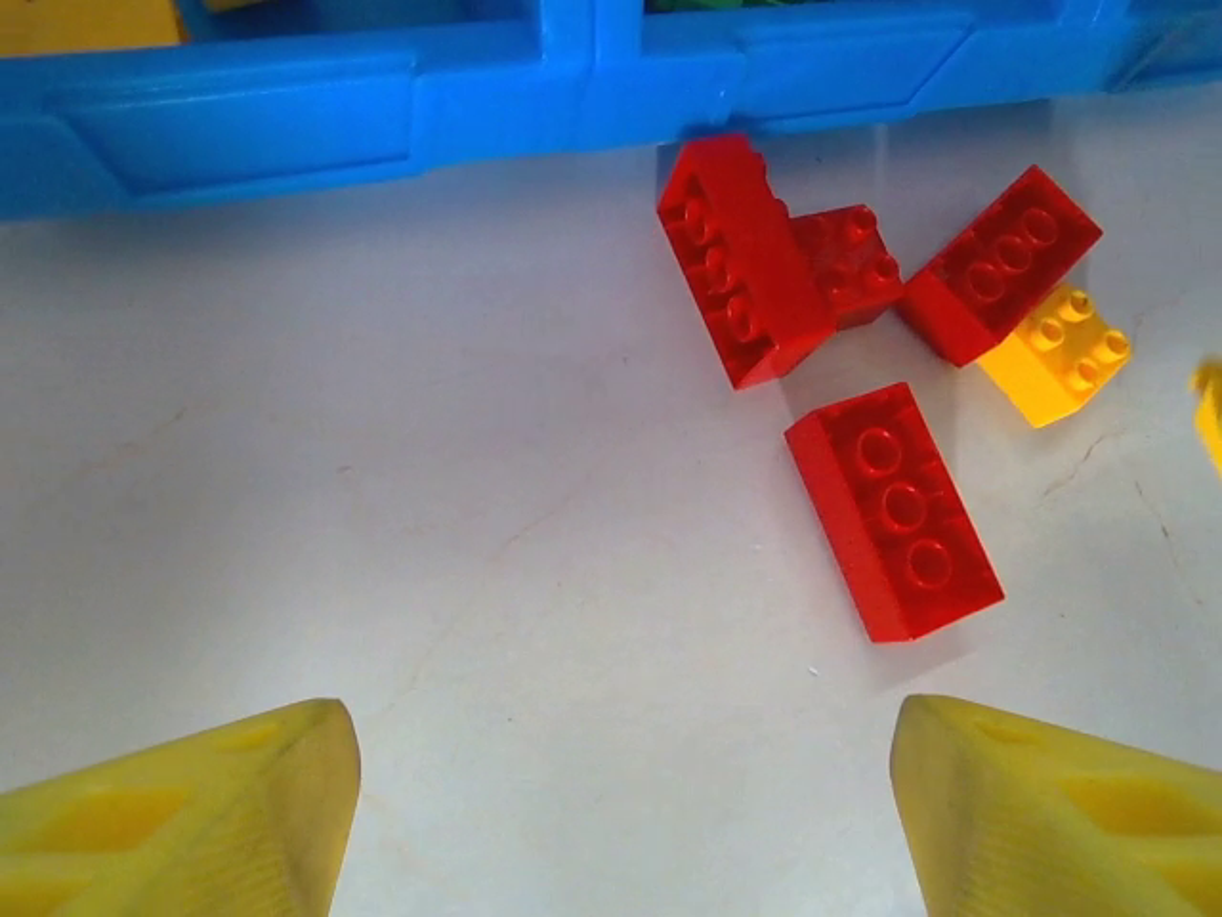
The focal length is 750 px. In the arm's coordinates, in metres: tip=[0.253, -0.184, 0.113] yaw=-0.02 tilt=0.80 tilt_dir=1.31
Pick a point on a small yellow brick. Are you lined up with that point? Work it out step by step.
Small yellow brick: pixel (1062, 354)
Going straight down, the gripper lands at: (532, 724)
Offset right in the image ≈ 0.155 m
Offset up in the image ≈ 0.103 m
Image right, in the arm's axes = (cos(yaw), sin(yaw)) = (cos(-0.02), sin(-0.02)) = (1.000, -0.020)
Image up, in the arm's axes = (-sin(yaw), cos(yaw)) = (0.020, 1.000)
Move = offset right · image right + offset up · image up = 0.155 · (1.000, -0.020) + 0.103 · (0.020, 1.000) = (0.157, 0.100) m
Target = tip + move = (0.253, -0.184) + (0.157, 0.100) = (0.410, -0.084) m
Distance to move = √(0.157² + 0.100²) = 0.186 m
Lined up (within 0.02 m)? 0.186 ≥ 0.02, so no
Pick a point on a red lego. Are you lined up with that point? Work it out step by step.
Red lego: pixel (905, 545)
Going straight down, the gripper lands at: (532, 724)
Offset right in the image ≈ 0.094 m
Offset up in the image ≈ 0.043 m
Image right, in the arm's axes = (cos(yaw), sin(yaw)) = (cos(-0.02), sin(-0.02)) = (1.000, -0.020)
Image up, in the arm's axes = (-sin(yaw), cos(yaw)) = (0.020, 1.000)
Move = offset right · image right + offset up · image up = 0.094 · (1.000, -0.020) + 0.043 · (0.020, 1.000) = (0.095, 0.041) m
Target = tip + move = (0.253, -0.184) + (0.095, 0.041) = (0.348, -0.143) m
Distance to move = √(0.095² + 0.041²) = 0.103 m
Lined up (within 0.02 m)? 0.103 ≥ 0.02, so no
